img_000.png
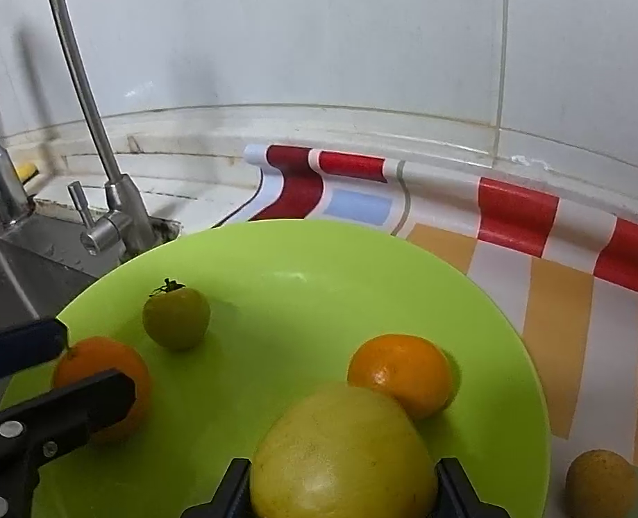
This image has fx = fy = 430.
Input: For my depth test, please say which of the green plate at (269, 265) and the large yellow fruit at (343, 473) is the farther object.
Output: the green plate
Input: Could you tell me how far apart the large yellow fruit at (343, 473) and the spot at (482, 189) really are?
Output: 16.8 cm
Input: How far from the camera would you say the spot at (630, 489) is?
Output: 9.1 cm
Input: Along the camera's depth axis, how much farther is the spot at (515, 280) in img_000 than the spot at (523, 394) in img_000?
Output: 7.2 cm
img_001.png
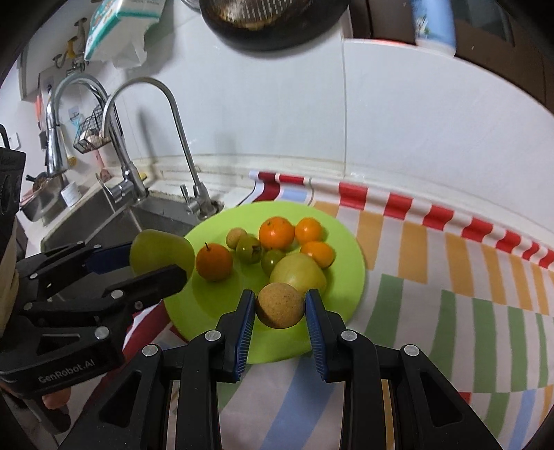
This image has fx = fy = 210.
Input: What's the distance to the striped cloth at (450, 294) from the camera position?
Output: 17.5 cm
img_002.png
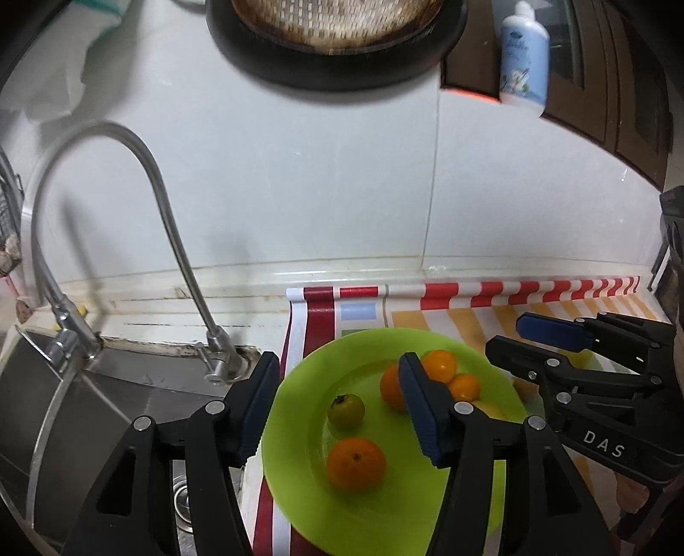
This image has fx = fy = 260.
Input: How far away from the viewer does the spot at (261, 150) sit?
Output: 21.1 cm
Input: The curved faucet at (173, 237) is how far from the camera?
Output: 16.0 cm
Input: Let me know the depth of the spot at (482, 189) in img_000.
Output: 20.8 cm
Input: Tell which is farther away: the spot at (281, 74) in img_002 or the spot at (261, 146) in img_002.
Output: the spot at (261, 146) in img_002
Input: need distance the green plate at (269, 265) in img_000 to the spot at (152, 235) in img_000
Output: 12.7 cm
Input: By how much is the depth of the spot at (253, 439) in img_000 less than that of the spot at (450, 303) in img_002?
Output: 16.2 cm
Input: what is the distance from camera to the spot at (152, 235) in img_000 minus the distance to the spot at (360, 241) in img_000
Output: 8.2 cm
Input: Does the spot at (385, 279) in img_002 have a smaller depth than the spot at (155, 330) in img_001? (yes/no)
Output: no
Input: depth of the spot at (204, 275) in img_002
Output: 29.3 cm
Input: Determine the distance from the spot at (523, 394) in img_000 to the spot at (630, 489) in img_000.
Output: 5.1 cm
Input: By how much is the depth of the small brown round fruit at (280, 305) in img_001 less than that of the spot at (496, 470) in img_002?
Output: 3.0 cm
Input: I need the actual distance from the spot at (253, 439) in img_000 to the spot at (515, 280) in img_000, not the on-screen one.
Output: 14.7 cm
